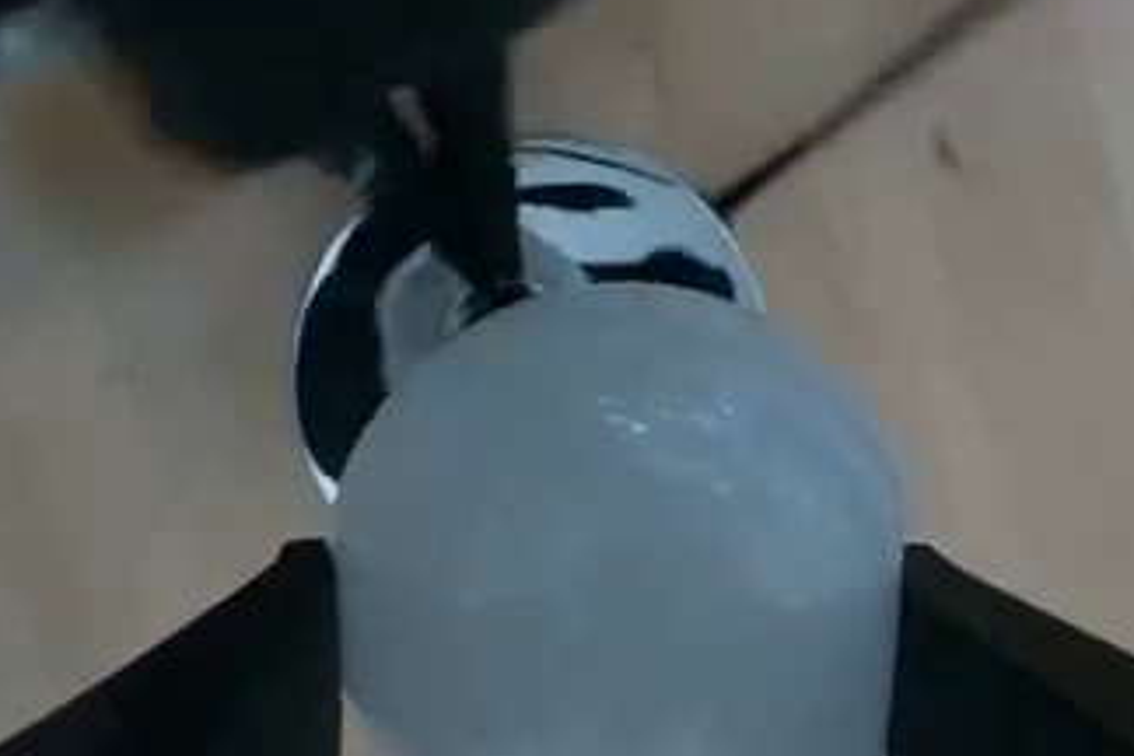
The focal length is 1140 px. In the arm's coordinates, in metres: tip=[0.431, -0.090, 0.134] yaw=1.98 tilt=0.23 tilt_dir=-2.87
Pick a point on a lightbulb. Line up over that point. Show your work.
Lightbulb: at (617, 628)
Spot straight below the gripper: (604, 576)
Error right in the picture ≈ 0.001 m
Error up in the picture ≈ -0.001 m
Picture right, in the arm's axes = (cos(yaw), sin(yaw)) = (cos(1.98), sin(1.98)) = (-0.398, 0.917)
Picture up, in the arm's axes = (-sin(yaw), cos(yaw)) = (-0.917, -0.398)
Move = error right × picture right + error up × picture up = 0.001 × (-0.398, 0.917) + (-0.001) × (-0.917, -0.398) = (0.001, 0.001) m
Target = tip + move = (0.431, -0.090) + (0.001, 0.001) = (0.432, -0.089) m
Length of the move = √(0.001² + 0.001²) = 0.001 m
Lined up before the move (within 0.02 m)? 0.001 < 0.02, so yes
